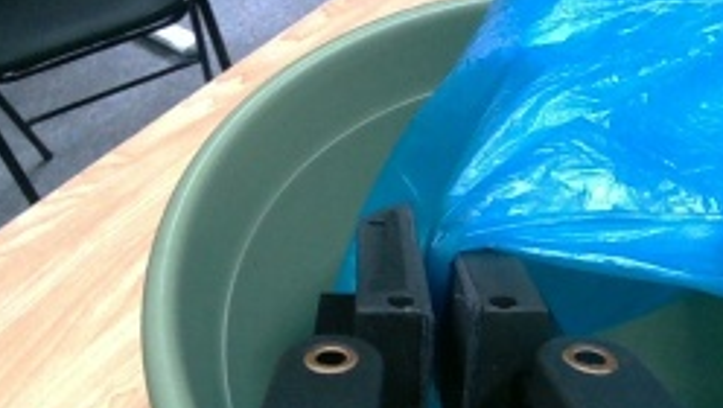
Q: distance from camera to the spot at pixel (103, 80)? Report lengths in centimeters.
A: 168.8 cm.
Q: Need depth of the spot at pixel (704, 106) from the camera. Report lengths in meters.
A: 0.107 m.
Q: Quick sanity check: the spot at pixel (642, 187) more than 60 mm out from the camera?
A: Yep.
